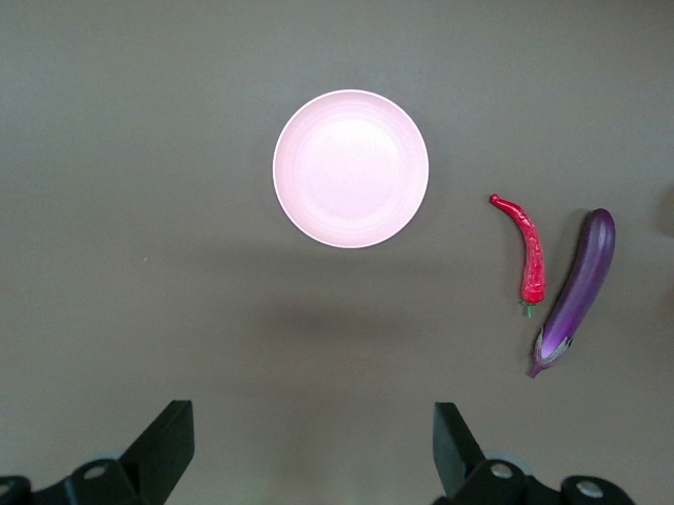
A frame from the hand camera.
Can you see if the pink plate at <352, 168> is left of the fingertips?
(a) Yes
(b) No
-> b
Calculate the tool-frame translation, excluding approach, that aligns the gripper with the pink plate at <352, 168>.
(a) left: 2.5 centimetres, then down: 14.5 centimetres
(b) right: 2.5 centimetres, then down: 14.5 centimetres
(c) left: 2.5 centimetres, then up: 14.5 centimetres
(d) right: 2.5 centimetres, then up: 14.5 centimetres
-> d
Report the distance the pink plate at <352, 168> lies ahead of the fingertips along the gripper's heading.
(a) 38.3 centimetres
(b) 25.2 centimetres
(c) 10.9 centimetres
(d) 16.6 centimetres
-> a
